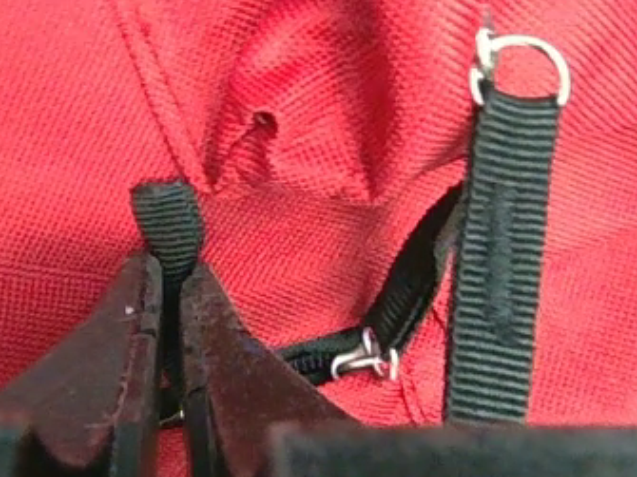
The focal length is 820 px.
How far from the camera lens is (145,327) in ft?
0.349

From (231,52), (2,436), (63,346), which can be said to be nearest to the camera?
(2,436)

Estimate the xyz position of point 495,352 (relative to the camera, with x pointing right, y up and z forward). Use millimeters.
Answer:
(20, -13, 104)

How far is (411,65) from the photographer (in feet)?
0.337

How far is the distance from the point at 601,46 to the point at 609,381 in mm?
71

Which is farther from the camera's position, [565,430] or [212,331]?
[212,331]

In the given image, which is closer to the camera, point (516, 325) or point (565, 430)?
point (565, 430)

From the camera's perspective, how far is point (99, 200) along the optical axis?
124 mm

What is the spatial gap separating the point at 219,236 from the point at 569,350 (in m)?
0.073

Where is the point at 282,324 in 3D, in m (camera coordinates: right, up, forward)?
(-0.007, -0.014, 0.143)

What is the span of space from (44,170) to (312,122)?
4.1cm

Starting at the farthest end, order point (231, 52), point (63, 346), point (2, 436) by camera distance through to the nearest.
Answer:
1. point (231, 52)
2. point (63, 346)
3. point (2, 436)

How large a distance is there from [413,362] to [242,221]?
4.1 cm

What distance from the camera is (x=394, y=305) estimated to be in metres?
0.141

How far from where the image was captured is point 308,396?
0.088m

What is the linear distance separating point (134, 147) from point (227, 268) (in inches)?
1.03

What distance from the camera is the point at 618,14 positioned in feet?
0.403

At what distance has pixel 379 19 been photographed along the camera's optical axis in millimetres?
103

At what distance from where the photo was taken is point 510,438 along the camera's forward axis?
36mm

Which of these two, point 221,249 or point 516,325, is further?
point 221,249

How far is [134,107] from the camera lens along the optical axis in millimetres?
120

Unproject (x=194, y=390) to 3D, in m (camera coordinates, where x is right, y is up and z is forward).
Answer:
(-0.013, -0.016, 0.088)
